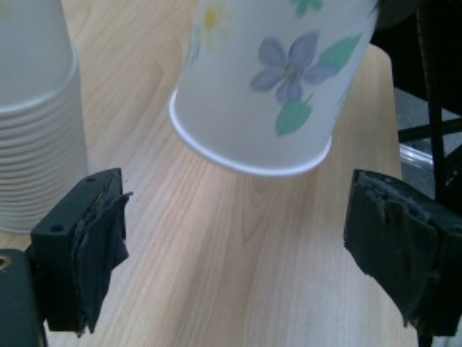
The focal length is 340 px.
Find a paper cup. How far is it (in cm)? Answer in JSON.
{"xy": [274, 56], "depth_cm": 10.0}
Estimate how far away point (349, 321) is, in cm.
21.8
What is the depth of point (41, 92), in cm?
14.0
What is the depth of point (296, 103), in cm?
11.0
